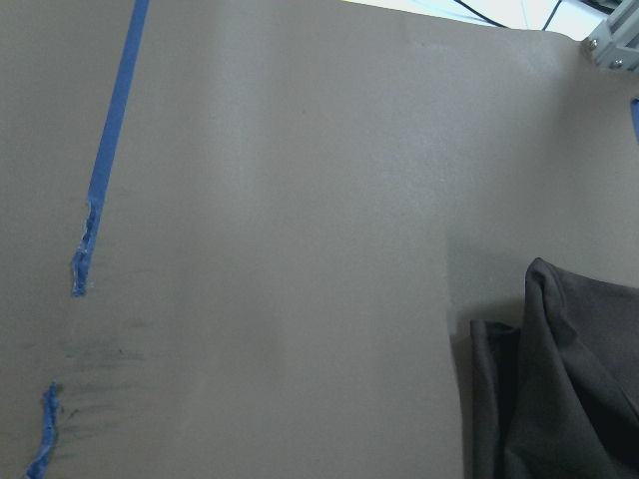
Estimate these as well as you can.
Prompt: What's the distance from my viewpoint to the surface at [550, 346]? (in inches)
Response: About 10.2 in

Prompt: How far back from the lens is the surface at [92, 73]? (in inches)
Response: About 12.0 in

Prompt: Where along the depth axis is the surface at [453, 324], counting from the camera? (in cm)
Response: About 28.5 cm

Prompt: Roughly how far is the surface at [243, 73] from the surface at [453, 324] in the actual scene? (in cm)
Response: About 22.2 cm

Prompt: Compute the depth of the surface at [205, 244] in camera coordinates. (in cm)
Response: About 27.4 cm

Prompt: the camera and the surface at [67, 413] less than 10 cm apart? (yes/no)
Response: No

